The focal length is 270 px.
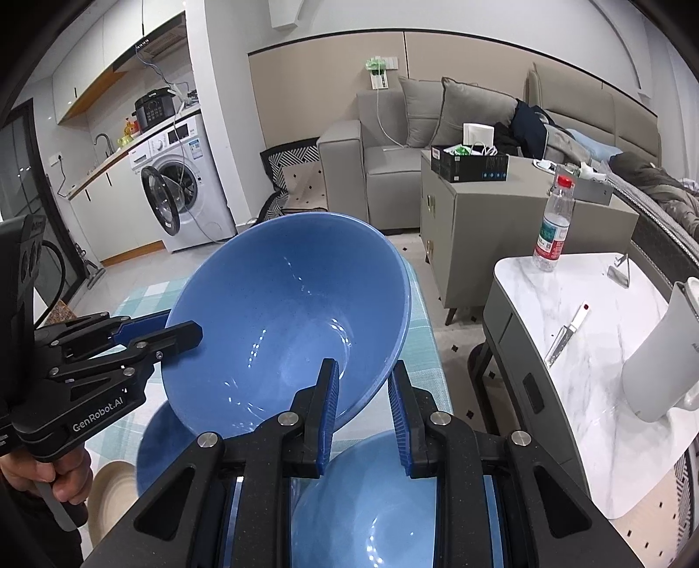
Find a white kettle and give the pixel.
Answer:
(664, 350)

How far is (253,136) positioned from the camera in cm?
140.7

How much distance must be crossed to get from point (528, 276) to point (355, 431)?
49.6 centimetres

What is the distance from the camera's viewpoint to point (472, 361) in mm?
756

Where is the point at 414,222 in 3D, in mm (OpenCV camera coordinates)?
(255, -393, 1253)

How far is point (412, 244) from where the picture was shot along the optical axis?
126.4 centimetres

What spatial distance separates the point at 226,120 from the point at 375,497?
5.328 feet

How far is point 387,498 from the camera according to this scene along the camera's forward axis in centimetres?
17.7

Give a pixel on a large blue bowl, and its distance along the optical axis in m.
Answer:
(284, 315), 0.213 m

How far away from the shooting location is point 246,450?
0.07m

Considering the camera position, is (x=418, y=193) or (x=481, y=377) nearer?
(x=481, y=377)

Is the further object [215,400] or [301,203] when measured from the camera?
[301,203]

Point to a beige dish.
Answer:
(109, 490)

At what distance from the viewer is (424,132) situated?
1284mm

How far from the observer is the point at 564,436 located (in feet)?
0.94

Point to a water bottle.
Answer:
[555,223]

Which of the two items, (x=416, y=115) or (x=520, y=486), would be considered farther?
(x=416, y=115)

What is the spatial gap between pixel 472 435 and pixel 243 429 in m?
0.13

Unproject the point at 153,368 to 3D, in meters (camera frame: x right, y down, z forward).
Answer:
(-0.121, 0.038, 0.117)

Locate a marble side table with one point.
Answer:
(590, 393)

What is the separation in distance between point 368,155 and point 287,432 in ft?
4.80

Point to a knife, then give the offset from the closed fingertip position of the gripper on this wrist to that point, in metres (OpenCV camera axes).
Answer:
[568, 337], offset (0.380, 0.027, 0.254)

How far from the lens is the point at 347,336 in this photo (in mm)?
194
